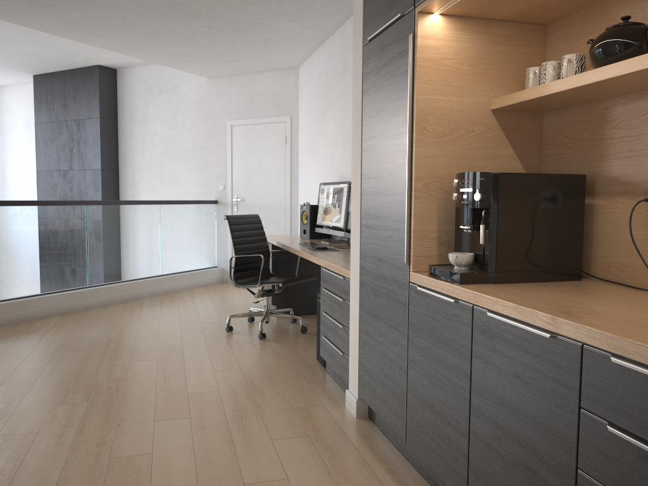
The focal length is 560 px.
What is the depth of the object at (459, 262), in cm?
209.1
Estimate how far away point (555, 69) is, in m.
2.055
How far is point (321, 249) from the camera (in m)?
4.287
